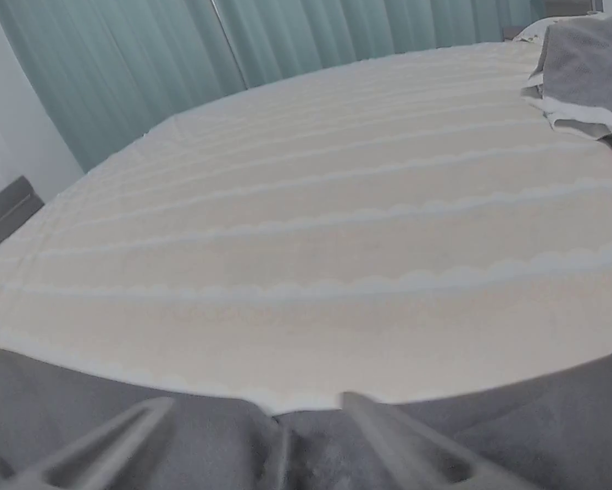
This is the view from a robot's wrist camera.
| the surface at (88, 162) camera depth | 1.856 m |
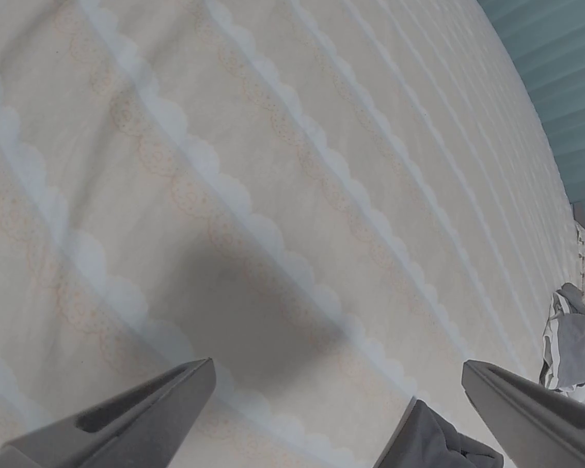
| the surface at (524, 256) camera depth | 0.367 m |
